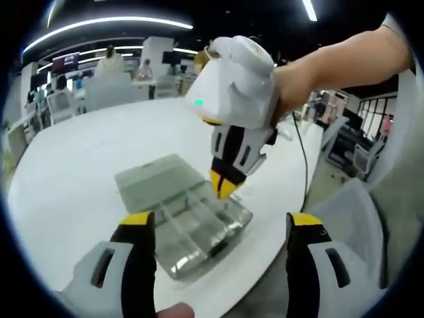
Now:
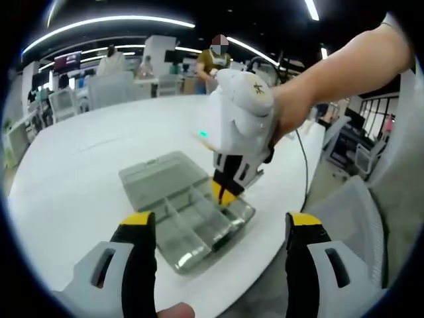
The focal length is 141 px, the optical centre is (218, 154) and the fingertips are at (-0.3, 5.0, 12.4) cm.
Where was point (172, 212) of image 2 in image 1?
[168, 217]
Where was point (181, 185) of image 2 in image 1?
[177, 189]
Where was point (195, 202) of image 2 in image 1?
[191, 206]
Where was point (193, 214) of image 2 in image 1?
[188, 218]
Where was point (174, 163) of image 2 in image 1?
[170, 166]
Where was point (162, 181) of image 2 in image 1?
[158, 184]
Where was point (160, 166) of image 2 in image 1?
[156, 170]
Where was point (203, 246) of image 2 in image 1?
[199, 251]
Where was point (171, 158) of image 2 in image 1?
[167, 161]
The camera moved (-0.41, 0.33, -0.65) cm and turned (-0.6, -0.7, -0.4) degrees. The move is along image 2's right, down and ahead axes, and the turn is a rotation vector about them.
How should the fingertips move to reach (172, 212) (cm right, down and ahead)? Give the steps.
Match in image 1: (168, 217)
Lens distortion: too large to triangulate
Estimated depth: about 20.8 cm
Right of the camera: about -7.5 cm
Down from the camera: about 9.6 cm
Offset = (right, down, depth) - fingertips = (-7.5, 9.6, 20.8) - (-0.3, 5.0, 12.4) = (-7.2, 4.6, 8.4) cm
If I closed now, would that point be between the fingertips? no
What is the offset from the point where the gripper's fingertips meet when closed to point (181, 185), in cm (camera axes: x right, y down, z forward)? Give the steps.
Match in image 1: (177, 189)
Lens distortion: small
Without the rotation = (177, 189) rotated by (0.6, 0.7, 0.4) degrees = (179, 187)
Shift in x = 179 - 181 = -2 px, too small to triangulate
Estimated depth: about 28.9 cm
Right of the camera: about -7.9 cm
Down from the camera: about 6.7 cm
Offset = (right, down, depth) - fingertips = (-7.9, 6.7, 28.9) - (-0.3, 5.0, 12.4) = (-7.6, 1.7, 16.5) cm
If I closed now, would that point be between the fingertips? no
